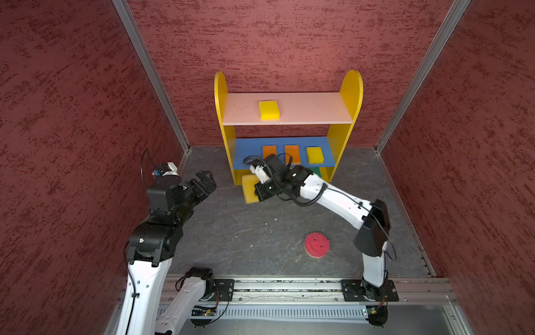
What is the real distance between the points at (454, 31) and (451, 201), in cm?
64.5
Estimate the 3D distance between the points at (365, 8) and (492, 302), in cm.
105.3
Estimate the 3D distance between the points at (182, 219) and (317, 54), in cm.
81.1
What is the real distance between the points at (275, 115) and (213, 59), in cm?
39.9
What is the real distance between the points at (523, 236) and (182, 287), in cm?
96.0
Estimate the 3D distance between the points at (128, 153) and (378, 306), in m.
1.086
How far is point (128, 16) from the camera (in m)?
0.739
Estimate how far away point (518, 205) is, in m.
0.554
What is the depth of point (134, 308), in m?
0.363
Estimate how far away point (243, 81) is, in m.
0.947
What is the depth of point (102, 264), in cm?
65.9
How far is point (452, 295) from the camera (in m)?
0.745
